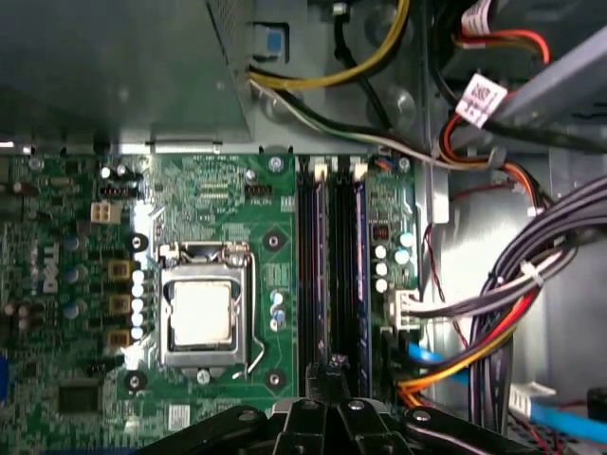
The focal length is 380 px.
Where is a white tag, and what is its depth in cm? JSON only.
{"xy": [486, 99], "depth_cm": 14.1}
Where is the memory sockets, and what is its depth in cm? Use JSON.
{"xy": [317, 265], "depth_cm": 20.5}
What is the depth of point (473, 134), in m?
0.174
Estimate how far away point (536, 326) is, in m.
0.233
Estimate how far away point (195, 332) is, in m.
0.199
